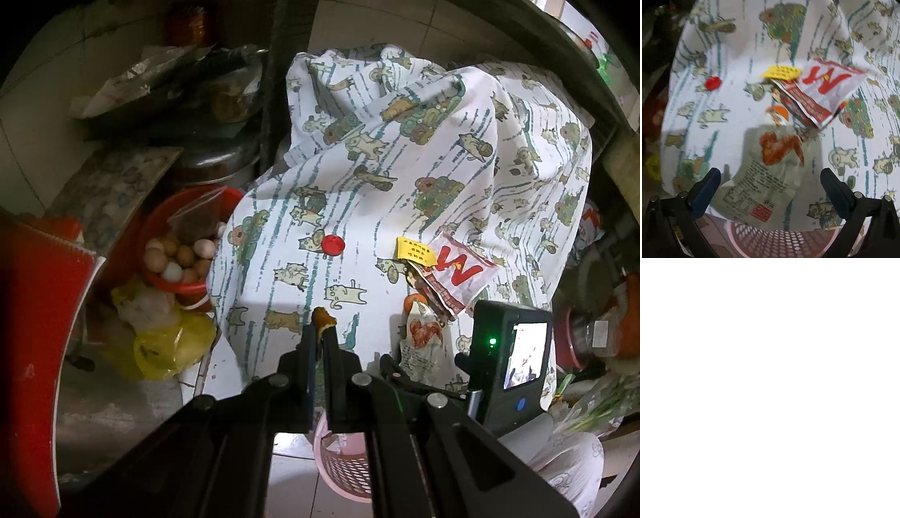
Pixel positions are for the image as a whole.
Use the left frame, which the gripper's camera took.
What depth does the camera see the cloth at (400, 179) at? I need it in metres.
Close to 0.269 m.

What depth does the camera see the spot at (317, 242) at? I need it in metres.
Close to 0.322 m.

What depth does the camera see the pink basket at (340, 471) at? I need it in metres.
Close to 0.347 m.

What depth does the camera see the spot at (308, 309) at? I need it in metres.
Close to 0.273 m.

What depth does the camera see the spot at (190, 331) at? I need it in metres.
Close to 0.385 m.

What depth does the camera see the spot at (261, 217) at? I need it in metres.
Close to 0.300 m.

